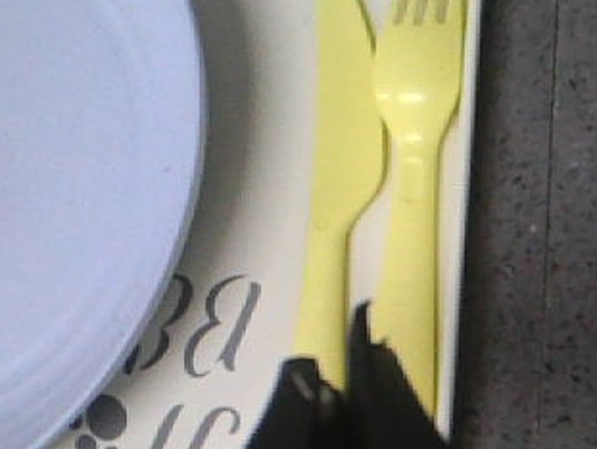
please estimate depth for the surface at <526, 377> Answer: Approx. 10 in.
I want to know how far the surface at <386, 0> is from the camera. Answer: Approx. 11 in.
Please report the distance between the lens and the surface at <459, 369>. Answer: Approx. 10 in.
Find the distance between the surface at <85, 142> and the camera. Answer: Approx. 12 in.
